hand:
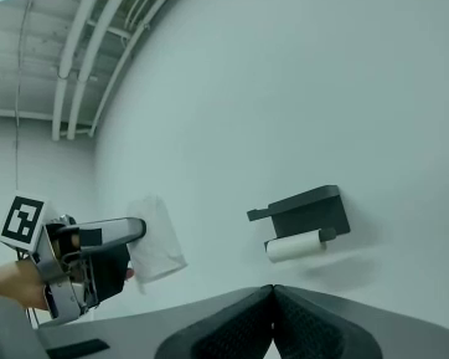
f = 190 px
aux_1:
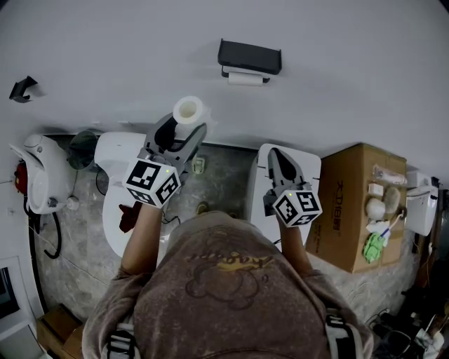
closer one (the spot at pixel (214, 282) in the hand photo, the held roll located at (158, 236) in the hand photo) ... held roll located at (158, 236) in the hand photo
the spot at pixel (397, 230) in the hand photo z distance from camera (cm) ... 22.9
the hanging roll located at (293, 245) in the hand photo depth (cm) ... 28.5
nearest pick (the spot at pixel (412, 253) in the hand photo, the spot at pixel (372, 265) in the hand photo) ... spot at pixel (412, 253) in the hand photo
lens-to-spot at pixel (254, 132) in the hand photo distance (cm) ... 47.4
